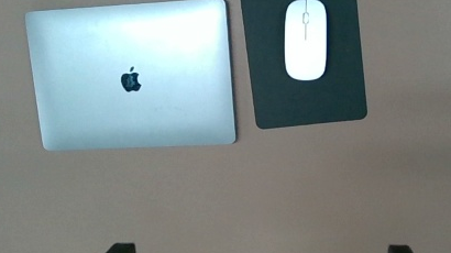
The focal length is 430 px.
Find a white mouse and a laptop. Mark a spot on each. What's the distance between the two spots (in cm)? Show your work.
White mouse: at (305, 18), depth ≈ 59.3 cm
Laptop: at (129, 74), depth ≈ 63.1 cm
Offset in the image plane ≈ 27.0 cm
Depth offset = 63.1 - 59.3 = 3.8 cm
Straight-line distance = √(offset in the image plane² + depth offset²) = √(27.0² + 3.8²) = 27.3 cm
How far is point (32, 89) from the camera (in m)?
0.65
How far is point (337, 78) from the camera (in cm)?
61.7
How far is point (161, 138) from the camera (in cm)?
64.4
